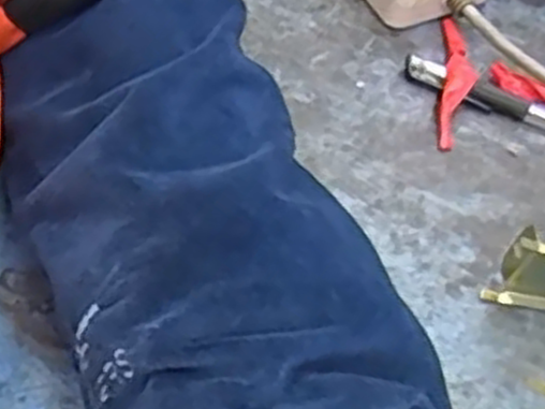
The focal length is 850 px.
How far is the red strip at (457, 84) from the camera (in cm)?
42.2
